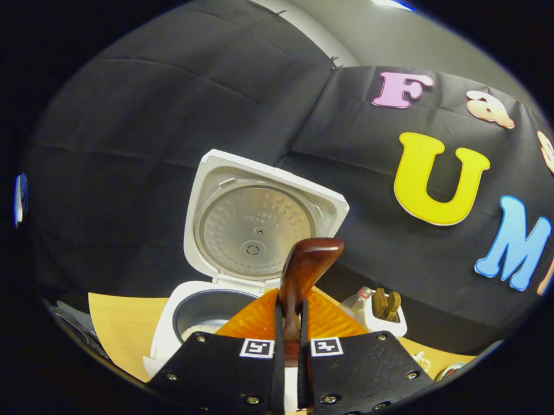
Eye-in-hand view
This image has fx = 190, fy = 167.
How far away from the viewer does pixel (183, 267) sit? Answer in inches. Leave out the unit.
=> 35.9
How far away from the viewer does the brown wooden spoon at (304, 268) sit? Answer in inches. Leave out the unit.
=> 3.5
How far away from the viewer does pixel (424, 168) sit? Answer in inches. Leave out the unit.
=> 18.3
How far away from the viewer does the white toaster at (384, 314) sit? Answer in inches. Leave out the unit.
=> 12.2
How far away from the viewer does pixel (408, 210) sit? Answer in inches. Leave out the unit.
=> 19.3
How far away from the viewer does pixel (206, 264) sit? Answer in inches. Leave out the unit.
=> 11.7
